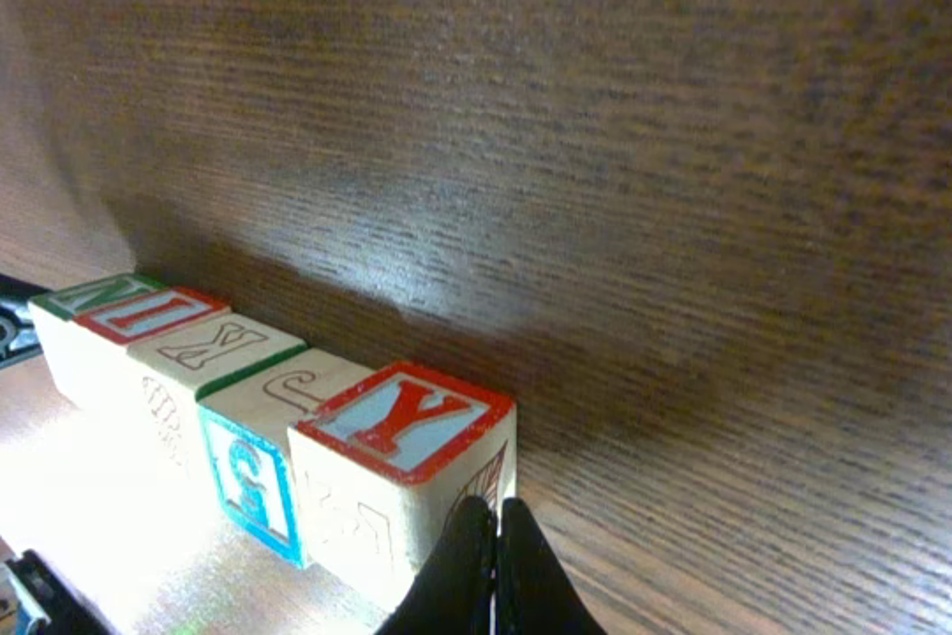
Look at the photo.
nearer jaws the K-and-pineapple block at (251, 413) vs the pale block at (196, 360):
The K-and-pineapple block
